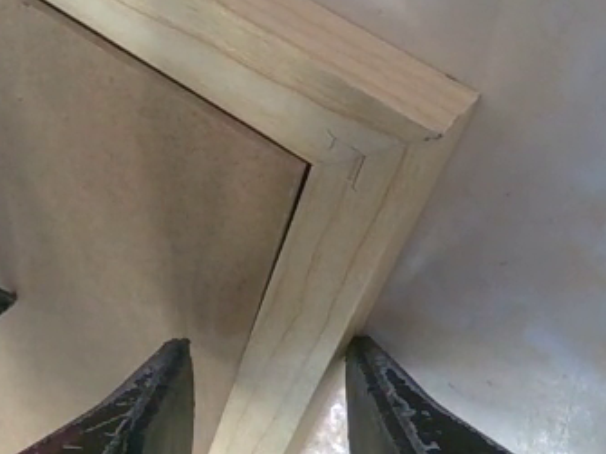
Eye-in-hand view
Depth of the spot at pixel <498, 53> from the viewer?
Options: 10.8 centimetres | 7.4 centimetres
10.8 centimetres
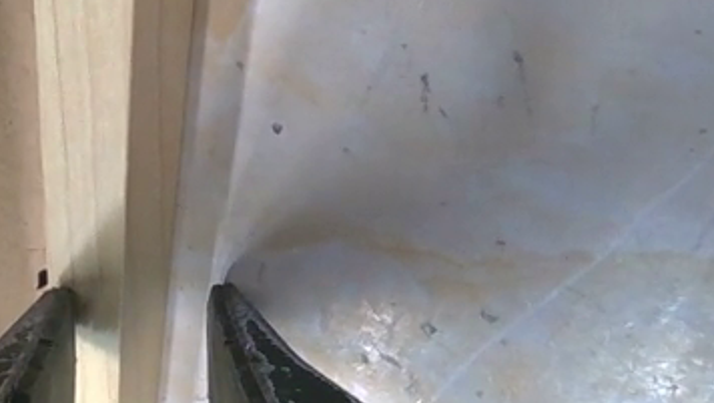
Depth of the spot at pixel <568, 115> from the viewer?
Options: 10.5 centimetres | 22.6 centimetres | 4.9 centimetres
10.5 centimetres
